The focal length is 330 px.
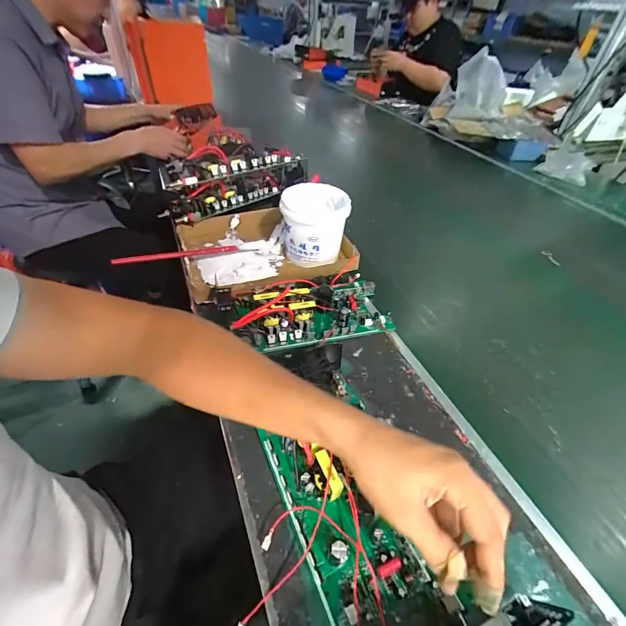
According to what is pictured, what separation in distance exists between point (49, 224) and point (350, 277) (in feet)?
2.75

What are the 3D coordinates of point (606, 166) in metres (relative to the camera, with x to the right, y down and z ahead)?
(1.181, -0.590, 1.333)

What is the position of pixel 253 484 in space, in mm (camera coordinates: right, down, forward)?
(-65, 189, 365)

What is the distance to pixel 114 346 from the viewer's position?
294 millimetres

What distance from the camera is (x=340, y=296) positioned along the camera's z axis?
1.855 feet

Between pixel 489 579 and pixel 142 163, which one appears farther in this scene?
pixel 142 163

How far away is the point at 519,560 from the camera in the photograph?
317 mm

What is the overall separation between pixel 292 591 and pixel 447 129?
1466 millimetres

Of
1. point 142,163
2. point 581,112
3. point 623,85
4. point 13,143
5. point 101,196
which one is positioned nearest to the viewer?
point 13,143

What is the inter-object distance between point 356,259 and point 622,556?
2.155 feet

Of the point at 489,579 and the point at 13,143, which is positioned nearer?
the point at 489,579

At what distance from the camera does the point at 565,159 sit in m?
1.17

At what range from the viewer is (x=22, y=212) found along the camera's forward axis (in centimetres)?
85.2

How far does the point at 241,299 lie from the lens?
1.782 feet

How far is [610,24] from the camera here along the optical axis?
103.9cm

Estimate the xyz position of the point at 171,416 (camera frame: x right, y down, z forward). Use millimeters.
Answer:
(-517, 378, 1211)

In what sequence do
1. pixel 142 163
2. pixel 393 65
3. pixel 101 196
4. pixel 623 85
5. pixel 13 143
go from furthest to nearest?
pixel 142 163, pixel 393 65, pixel 623 85, pixel 101 196, pixel 13 143

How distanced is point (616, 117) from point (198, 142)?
158.9 cm

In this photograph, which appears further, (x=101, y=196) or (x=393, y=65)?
(x=393, y=65)

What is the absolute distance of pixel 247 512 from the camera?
1.131 feet

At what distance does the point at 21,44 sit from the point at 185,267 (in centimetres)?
58.2

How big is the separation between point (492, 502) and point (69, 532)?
1.179 ft

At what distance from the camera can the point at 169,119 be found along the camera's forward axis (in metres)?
1.11
